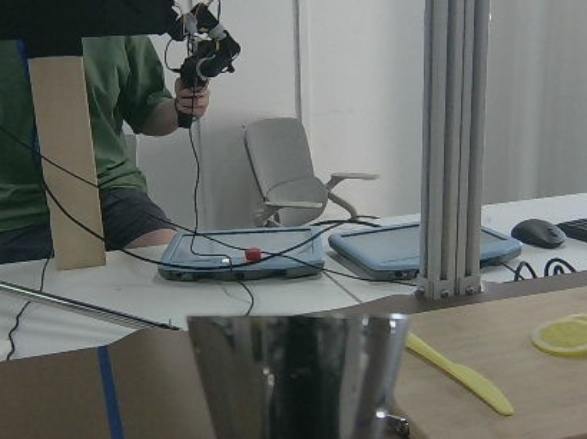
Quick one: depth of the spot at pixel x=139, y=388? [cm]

Roughly 58.9 cm from the viewpoint.

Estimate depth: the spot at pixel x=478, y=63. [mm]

Maybe 712 mm.

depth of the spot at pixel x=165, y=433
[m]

It's roughly 0.518 m from the lens.

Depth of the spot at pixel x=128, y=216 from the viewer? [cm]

Somewhere near 150.3 cm.

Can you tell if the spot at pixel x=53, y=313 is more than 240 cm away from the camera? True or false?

False.

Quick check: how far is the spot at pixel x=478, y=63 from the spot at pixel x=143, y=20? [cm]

It comes to 69.2 cm.

